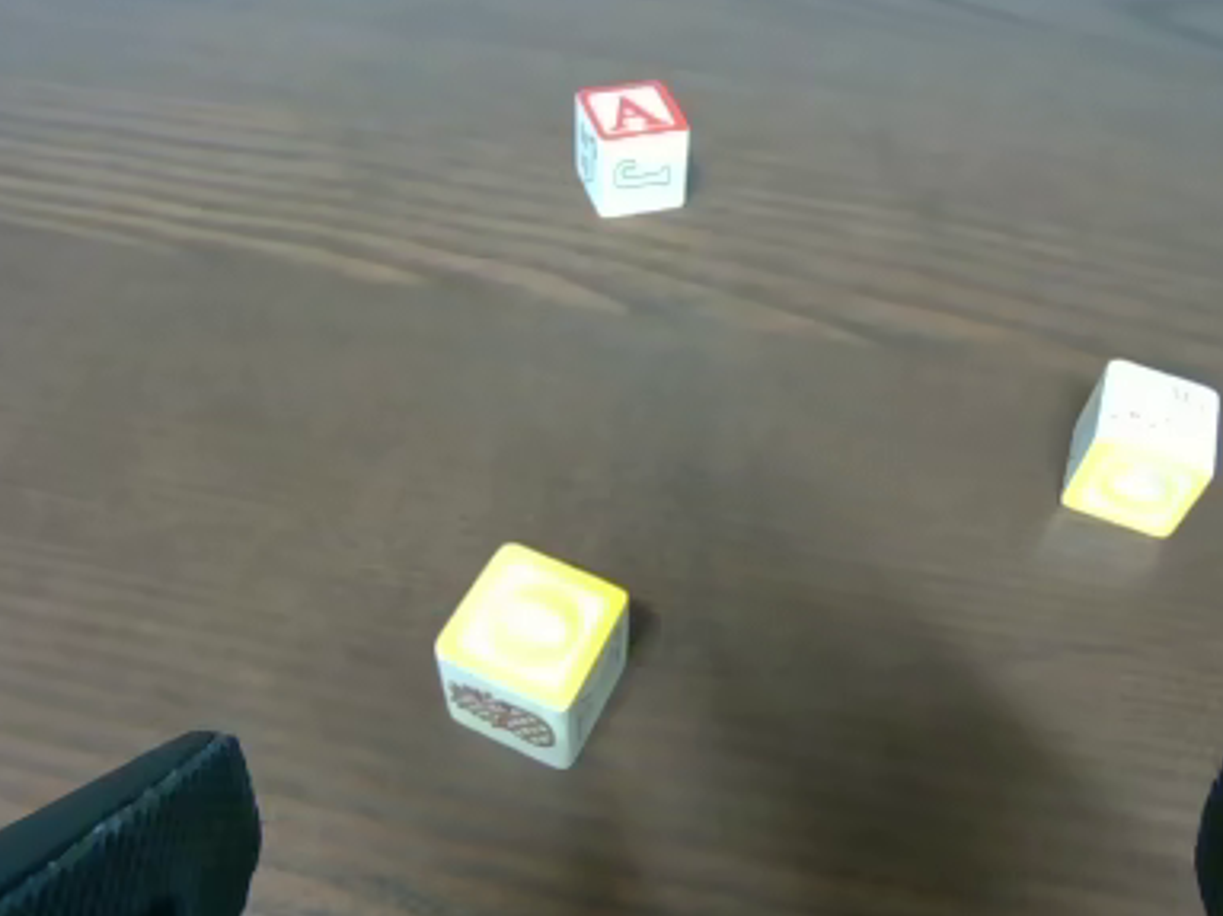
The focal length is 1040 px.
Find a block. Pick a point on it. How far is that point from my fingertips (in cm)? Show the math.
Where the fingertips would meet: at (708, 793), depth: about 9.5 cm
Block: at (531, 646), depth: about 20.5 cm
Forward = object depth - fingertip depth = 20.5 - 9.5 = 11.0 cm
Right of the fingertips: about -3.6 cm
Down from the fingertips: about 1.0 cm
Straight-line distance = sqrt(forward^2 + right^2 + down^2) = sqrt(11.0^2 + (-3.6)^2 + 1.0^2) = 11.6 cm
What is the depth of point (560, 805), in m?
0.22
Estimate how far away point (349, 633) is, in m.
0.24
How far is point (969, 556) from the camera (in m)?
0.27
